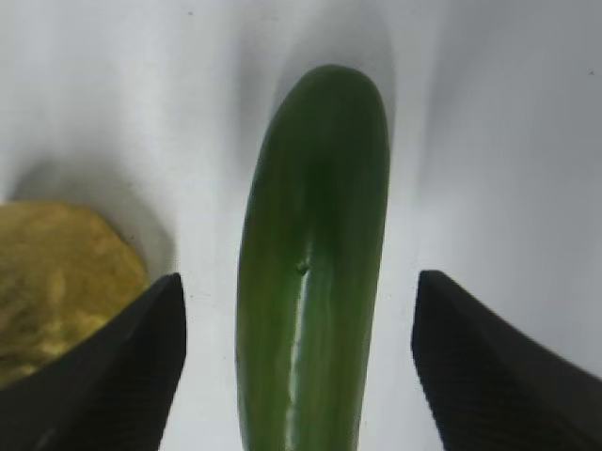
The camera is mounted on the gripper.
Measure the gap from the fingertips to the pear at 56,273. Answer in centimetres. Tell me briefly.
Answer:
I estimate 7.6 cm.
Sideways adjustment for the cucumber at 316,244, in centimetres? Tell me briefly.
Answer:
Should be 0.6 cm right.
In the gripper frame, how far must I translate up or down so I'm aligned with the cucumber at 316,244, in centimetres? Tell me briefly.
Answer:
Looks like 0.8 cm up.
